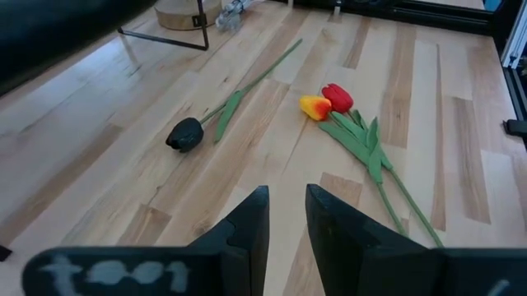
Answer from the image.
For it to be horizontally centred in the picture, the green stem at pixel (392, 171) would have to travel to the left.
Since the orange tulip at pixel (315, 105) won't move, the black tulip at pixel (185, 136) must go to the right in the image to meet it.
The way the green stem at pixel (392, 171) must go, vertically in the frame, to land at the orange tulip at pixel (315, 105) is up.
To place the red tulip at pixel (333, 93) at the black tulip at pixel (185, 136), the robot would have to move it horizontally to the left in the image.
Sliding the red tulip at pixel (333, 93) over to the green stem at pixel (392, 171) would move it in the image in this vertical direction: down.
